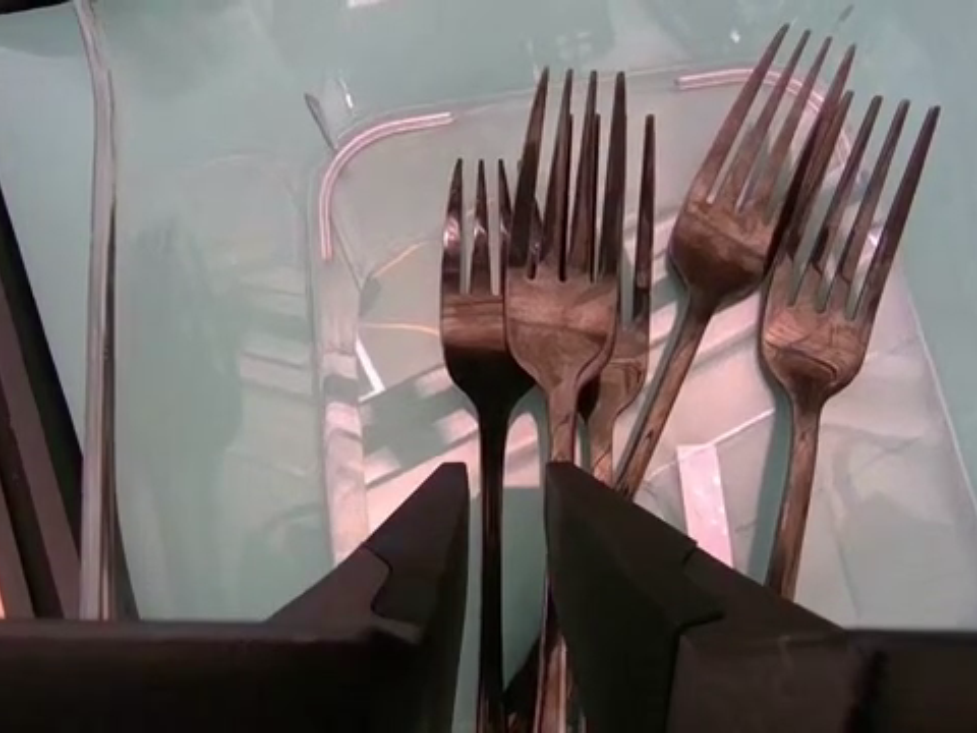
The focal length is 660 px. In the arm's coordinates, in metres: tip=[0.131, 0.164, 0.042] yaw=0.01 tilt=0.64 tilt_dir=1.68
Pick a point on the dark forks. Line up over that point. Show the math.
Dark forks: at (558, 306)
Spot straight below the gripper: (500, 512)
Offset right in the image ≈ 0.014 m
Offset up in the image ≈ 0.047 m
Image right, in the arm's axes = (cos(yaw), sin(yaw)) = (cos(0.01), sin(0.01)) = (1.000, 0.010)
Image up, in the arm's axes = (-sin(yaw), cos(yaw)) = (-0.010, 1.000)
Move = offset right * image right + offset up * image up = 0.014 * (1.000, 0.010) + 0.047 * (-0.010, 1.000) = (0.014, 0.047) m
Goal = tip + move = (0.131, 0.164) + (0.014, 0.047) = (0.145, 0.211) m
Distance to move = sqrt(0.014^2 + 0.047^2) = 0.049 m
Lined up already (within 0.02 m)? 0.049 >= 0.02, so no
